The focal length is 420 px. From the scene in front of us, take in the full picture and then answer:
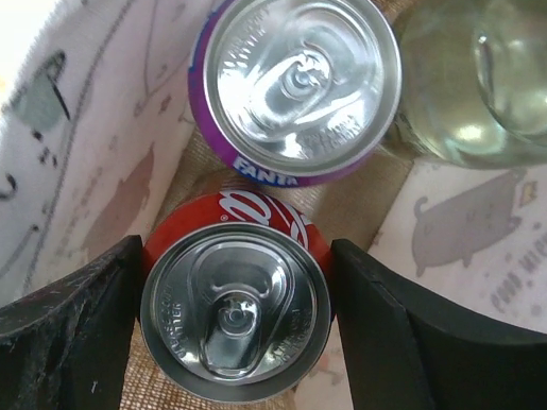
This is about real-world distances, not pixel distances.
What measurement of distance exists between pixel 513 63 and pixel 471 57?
0.011 meters

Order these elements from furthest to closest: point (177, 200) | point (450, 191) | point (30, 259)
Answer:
point (177, 200), point (450, 191), point (30, 259)

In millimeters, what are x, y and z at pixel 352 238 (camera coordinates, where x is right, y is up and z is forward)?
(44, -19, 239)

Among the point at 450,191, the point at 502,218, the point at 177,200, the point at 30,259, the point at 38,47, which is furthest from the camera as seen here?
the point at 177,200

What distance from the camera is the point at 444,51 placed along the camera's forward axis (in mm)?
116

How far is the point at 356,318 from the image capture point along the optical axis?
115 millimetres

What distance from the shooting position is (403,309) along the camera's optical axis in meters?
0.086

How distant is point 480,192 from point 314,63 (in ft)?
0.356

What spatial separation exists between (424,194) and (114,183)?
15.4 centimetres

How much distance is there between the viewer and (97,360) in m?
0.094

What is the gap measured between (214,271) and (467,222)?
0.120 m

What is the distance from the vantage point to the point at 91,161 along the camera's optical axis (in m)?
0.117

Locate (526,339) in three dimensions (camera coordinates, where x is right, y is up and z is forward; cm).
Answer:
(3.8, -2.0, 6.4)

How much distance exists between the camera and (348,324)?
0.402 ft

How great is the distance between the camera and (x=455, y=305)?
0.296 feet

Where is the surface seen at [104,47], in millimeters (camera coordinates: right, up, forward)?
(-39, 37, 93)

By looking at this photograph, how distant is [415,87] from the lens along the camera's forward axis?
0.128 meters

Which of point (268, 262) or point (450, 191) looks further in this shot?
point (450, 191)

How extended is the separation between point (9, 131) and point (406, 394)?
0.089 m

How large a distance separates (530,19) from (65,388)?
0.423ft

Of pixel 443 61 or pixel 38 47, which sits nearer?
pixel 38 47

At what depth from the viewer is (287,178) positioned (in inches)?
4.90

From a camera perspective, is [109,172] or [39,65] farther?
[109,172]
